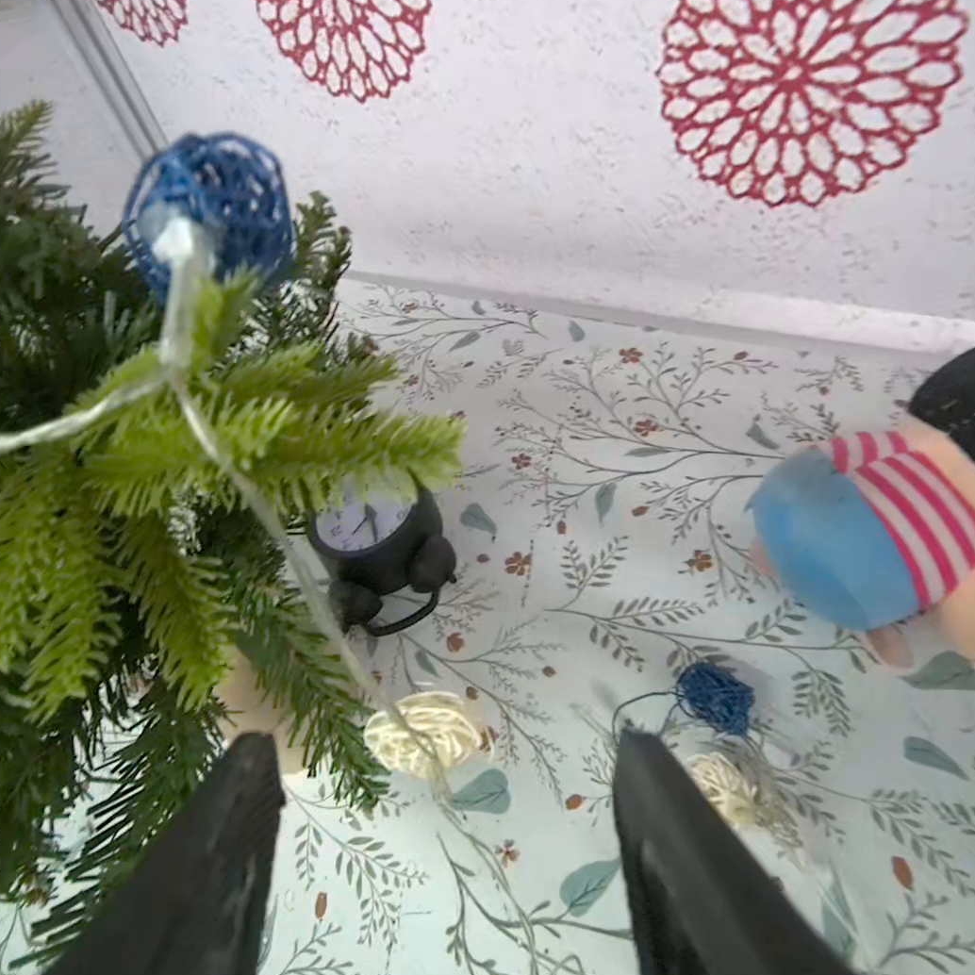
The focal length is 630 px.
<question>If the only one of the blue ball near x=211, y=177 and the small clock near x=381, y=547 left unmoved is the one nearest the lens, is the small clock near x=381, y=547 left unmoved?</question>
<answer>No.</answer>
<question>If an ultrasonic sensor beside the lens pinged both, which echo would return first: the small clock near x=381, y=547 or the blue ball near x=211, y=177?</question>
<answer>The blue ball.</answer>
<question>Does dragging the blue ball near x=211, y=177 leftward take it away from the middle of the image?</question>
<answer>Yes.</answer>
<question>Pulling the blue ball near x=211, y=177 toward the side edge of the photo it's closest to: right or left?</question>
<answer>Left.</answer>
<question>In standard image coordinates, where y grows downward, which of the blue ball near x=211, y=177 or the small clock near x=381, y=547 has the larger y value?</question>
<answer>The small clock.</answer>
